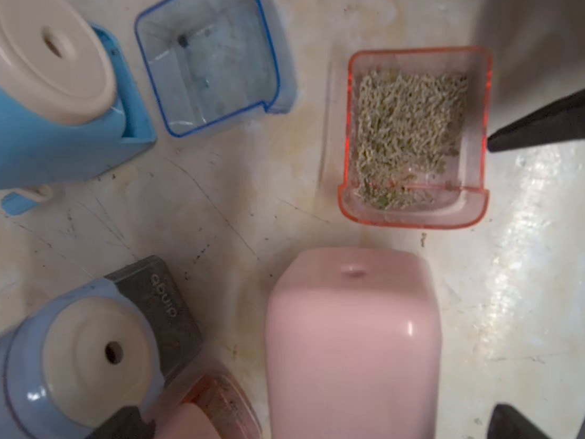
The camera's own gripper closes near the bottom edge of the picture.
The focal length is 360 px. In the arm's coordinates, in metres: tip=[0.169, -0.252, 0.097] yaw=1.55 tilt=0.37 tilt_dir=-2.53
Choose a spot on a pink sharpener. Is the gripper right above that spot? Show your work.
Pink sharpener: at (354, 316)
Spot straight below the gripper: (322, 393)
Offset right in the picture ≈ 0.010 m
Offset up in the picture ≈ 0.023 m
Picture right, in the arm's axes = (cos(yaw), sin(yaw)) = (cos(1.55), sin(1.55)) = (0.021, 1.000)
Picture up, in the arm's axes = (-sin(yaw), cos(yaw)) = (-1.000, 0.021)
Move = offset right × picture right + offset up × picture up = 0.010 × (0.021, 1.000) + 0.023 × (-1.000, 0.021) = (-0.023, 0.010) m
Target = tip + move = (0.169, -0.252) + (-0.023, 0.010) = (0.146, -0.242) m
Length of the move = √((-0.023)² + 0.010²) = 0.025 m
Lined up (within 0.02 m)? 0.025 ≥ 0.02, so no
